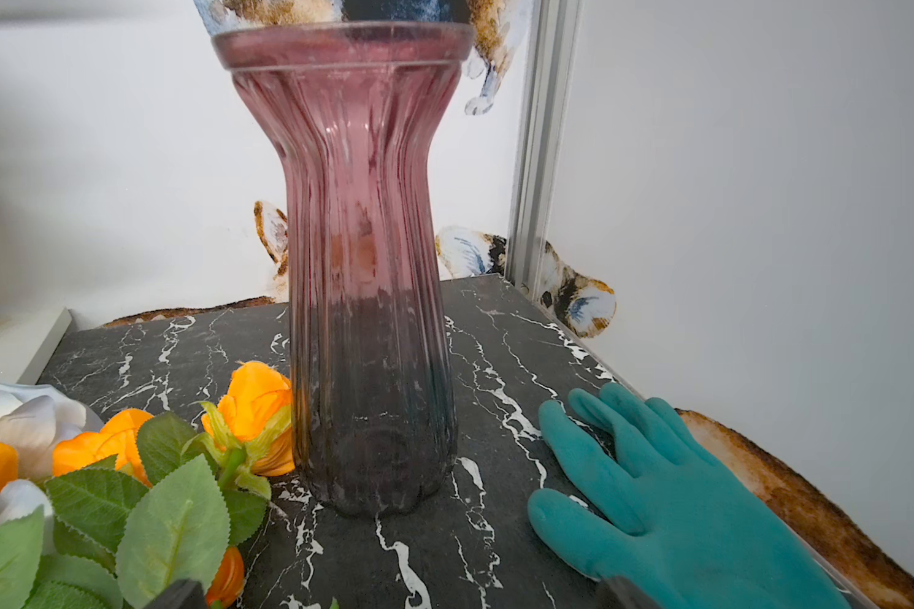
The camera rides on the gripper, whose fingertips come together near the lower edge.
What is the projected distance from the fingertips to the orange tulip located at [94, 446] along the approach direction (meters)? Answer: 0.113
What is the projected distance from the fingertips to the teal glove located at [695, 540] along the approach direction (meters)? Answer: 0.087
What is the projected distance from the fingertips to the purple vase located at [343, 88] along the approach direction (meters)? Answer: 0.091
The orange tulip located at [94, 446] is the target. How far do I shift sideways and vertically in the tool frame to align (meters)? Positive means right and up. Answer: (-0.165, -0.047)
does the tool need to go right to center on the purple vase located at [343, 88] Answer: No
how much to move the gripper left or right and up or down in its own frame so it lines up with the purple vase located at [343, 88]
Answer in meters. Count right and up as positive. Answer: (-0.020, 0.102)
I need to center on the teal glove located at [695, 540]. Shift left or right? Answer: right
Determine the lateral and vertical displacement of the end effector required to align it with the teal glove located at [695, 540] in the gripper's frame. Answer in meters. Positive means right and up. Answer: (0.147, -0.079)
